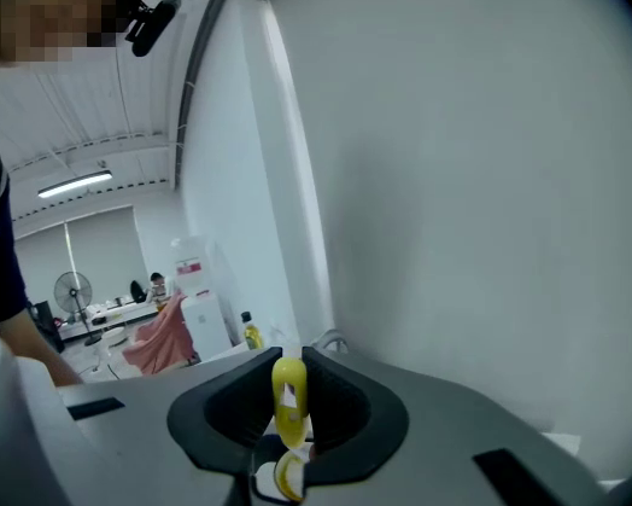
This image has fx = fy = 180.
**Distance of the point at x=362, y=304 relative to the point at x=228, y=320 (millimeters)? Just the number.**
1311

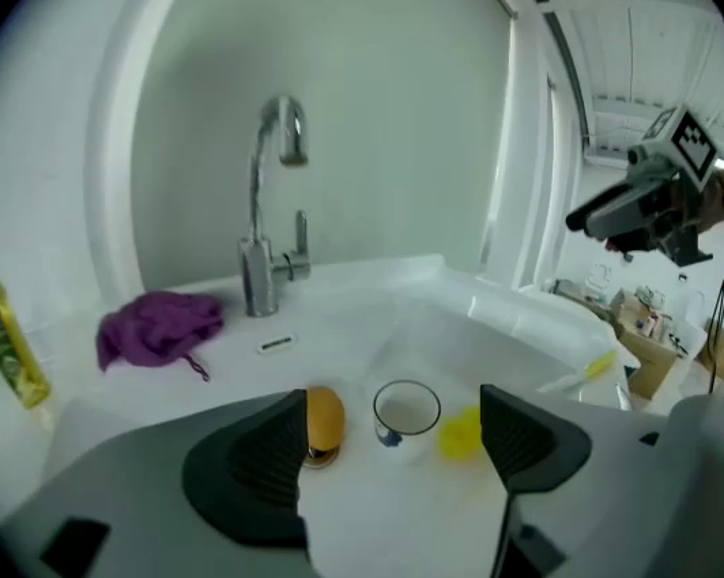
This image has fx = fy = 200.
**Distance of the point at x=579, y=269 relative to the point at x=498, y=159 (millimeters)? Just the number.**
3037

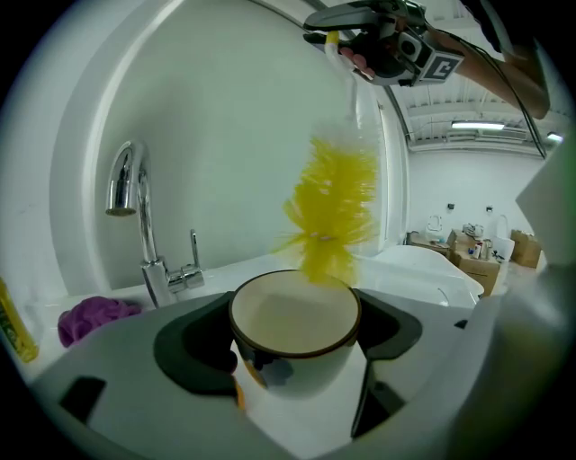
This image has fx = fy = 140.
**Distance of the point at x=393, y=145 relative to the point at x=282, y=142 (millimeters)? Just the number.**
2192

